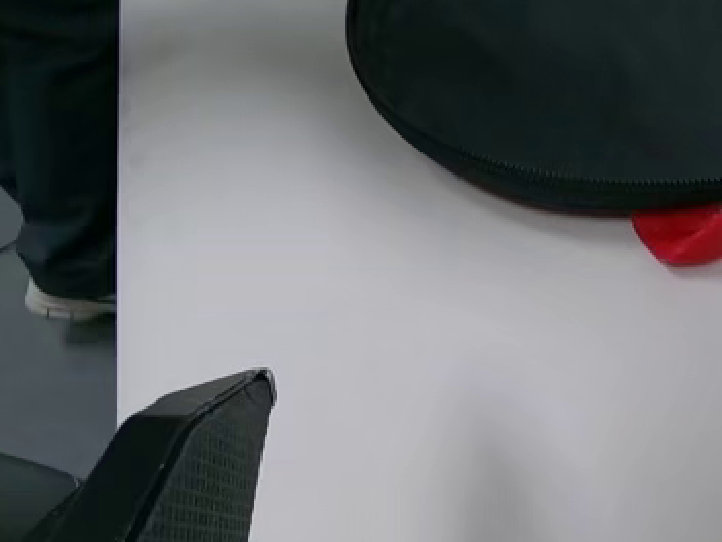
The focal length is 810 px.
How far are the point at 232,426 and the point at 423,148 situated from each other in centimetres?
16.7

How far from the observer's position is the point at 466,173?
9.19 inches

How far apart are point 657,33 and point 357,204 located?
12.1 centimetres

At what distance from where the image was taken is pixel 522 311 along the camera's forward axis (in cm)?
20.3

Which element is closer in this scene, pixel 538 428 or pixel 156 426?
pixel 156 426

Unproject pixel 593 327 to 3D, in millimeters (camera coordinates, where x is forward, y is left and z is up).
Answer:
(196, -58, -14)

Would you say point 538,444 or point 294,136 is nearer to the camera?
point 538,444

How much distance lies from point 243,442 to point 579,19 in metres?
0.233

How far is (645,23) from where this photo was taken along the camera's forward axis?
10.73 inches

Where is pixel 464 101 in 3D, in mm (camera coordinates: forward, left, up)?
(259, -33, 54)

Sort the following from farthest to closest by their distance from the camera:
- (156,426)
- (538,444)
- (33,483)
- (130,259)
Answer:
(33,483) → (130,259) → (538,444) → (156,426)

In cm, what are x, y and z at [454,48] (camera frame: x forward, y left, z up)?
(28.0, -3.2, 7.6)

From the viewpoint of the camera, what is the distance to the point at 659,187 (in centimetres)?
20.8

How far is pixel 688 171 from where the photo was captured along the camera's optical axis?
221 mm

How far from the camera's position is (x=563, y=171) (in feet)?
0.752

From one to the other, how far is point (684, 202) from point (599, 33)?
0.087 metres

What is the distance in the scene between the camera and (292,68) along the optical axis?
0.953 feet

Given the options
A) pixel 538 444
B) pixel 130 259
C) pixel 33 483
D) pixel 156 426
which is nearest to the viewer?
pixel 156 426

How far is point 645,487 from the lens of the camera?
164 millimetres

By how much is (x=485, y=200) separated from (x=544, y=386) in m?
0.066

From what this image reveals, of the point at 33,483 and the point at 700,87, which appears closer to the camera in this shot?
the point at 700,87

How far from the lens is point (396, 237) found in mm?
227

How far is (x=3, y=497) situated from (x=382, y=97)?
0.273m
